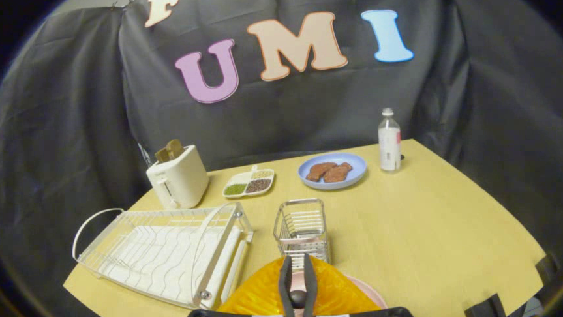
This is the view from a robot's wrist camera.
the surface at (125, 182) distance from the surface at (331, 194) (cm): 101.8
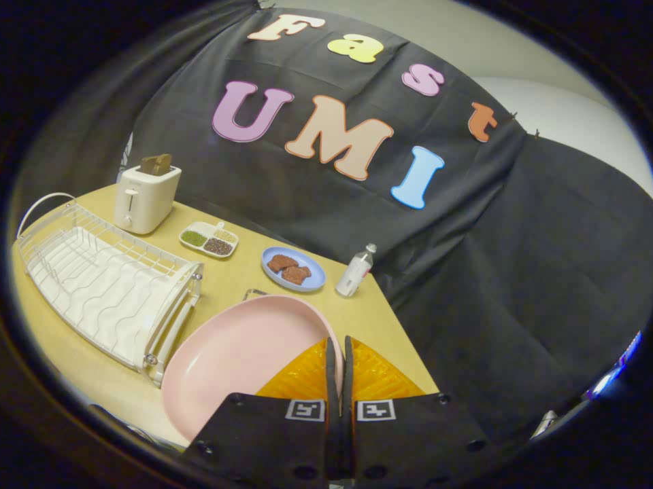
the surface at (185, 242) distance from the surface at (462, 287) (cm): 112.0
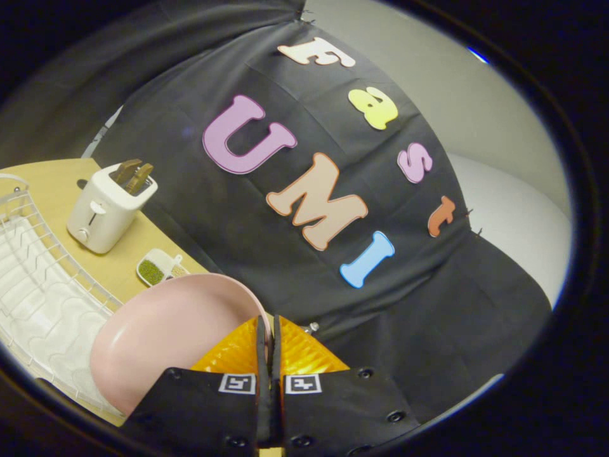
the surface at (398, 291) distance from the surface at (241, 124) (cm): 117.9
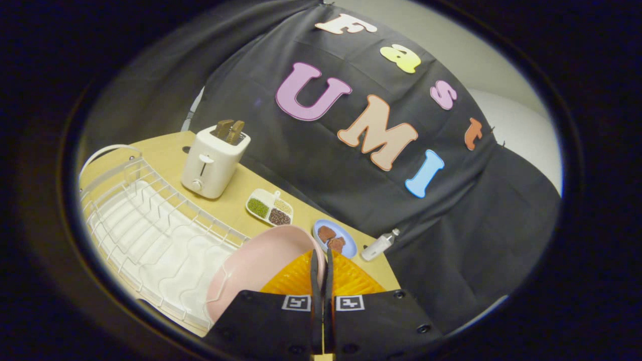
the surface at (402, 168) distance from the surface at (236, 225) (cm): 80.3
